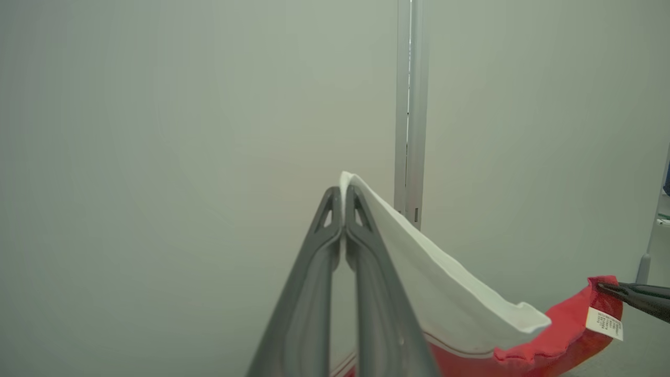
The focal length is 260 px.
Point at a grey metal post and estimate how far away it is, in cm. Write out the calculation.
Position in the image: (414, 105)
Endpoints: (396, 114), (426, 115)
Size in pixels = √((426 − 396)² + (115 − 114)²) = 30 px
Physical size ≈ 6.7 cm
Depth = focal length × physical size ÷ size in pixels = 260 × 6.7 ÷ 30 = 58.1 cm
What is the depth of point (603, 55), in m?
0.630
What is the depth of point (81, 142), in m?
0.407
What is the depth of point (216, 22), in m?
0.432
